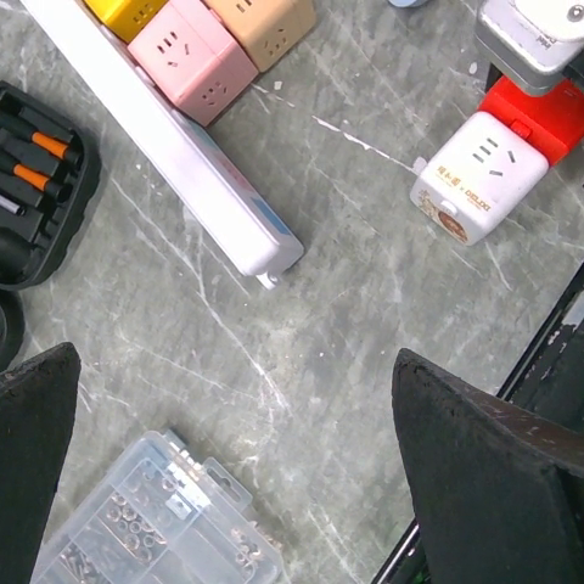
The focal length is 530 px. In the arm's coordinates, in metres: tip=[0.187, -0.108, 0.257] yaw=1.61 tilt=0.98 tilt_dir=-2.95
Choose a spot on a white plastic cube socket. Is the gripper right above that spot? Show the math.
White plastic cube socket: at (478, 179)
Where the gripper would land: (320, 344)
Error right in the image ≈ 0.102 m
Error up in the image ≈ 0.102 m
Image right, in the arm's axes = (cos(yaw), sin(yaw)) = (cos(1.61), sin(1.61)) = (-0.039, 0.999)
Image up, in the arm's axes = (-sin(yaw), cos(yaw)) = (-0.999, -0.039)
Move = error right × image right + error up × image up = 0.102 × (-0.039, 0.999) + 0.102 × (-0.999, -0.039) = (-0.106, 0.098) m
Target = tip + move = (0.187, -0.108) + (-0.106, 0.098) = (0.081, -0.010) m
Length of the move = √((-0.106)² + 0.098²) = 0.144 m
Lined up (within 0.02 m)? 0.144 ≥ 0.02, so no
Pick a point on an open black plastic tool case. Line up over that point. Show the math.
Open black plastic tool case: at (5, 251)
Where the gripper would land: (320, 344)
Error right in the image ≈ -0.258 m
Error up in the image ≈ 0.072 m
Image right, in the arm's axes = (cos(yaw), sin(yaw)) = (cos(1.61), sin(1.61)) = (-0.039, 0.999)
Image up, in the arm's axes = (-sin(yaw), cos(yaw)) = (-0.999, -0.039)
Move = error right × image right + error up × image up = -0.258 × (-0.039, 0.999) + 0.072 × (-0.999, -0.039) = (-0.062, -0.261) m
Target = tip + move = (0.187, -0.108) + (-0.062, -0.261) = (0.125, -0.369) m
Length of the move = √((-0.062)² + (-0.261)²) = 0.268 m
Lined up already (within 0.02 m)? 0.268 ≥ 0.02, so no
